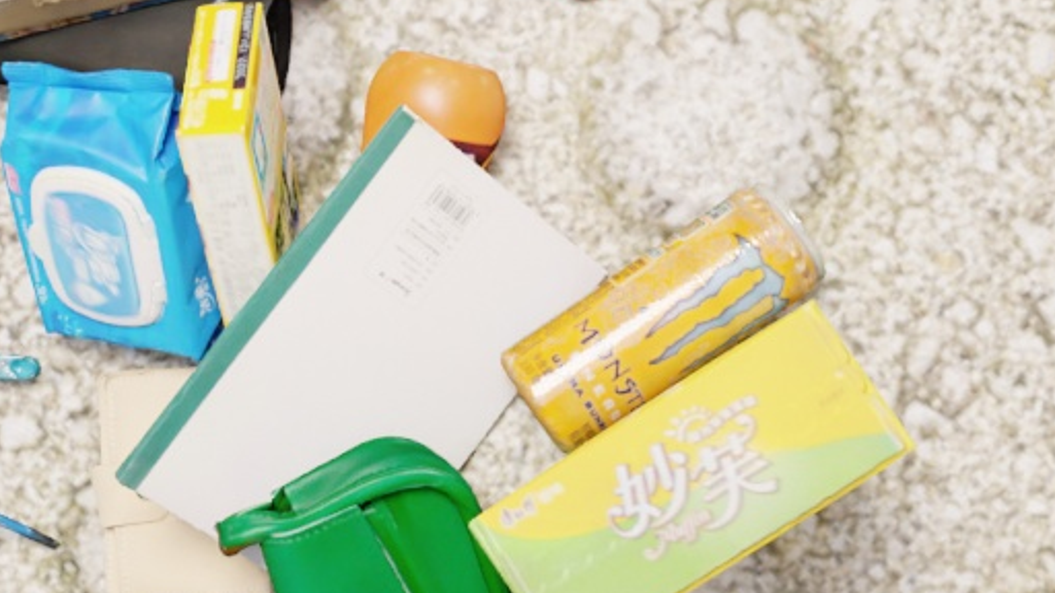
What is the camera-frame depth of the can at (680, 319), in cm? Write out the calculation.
Opposite edges: (528, 410), (801, 227)
Actual span across the line of sight ≈ 15.1 cm
Span in the image = sqrt((801 - 528)^2 + (410 - 227)^2) = 329 px
Focal length ≈ 1890 px
Distance from the camera = focal length * actual span / span in the image = 1890 * 15.1 / 329 = 86.7 cm
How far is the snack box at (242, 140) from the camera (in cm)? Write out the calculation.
Opposite edges: (203, 5), (240, 310)
Actual span across the line of sight ≈ 13.8 cm
Span in the image = sqrt((240 - 203)^2 + (310 - 5)^2) = 307 px
Distance from the camera = focal length * actual span / span in the image = 1890 * 13.8 / 307 = 85.0 cm
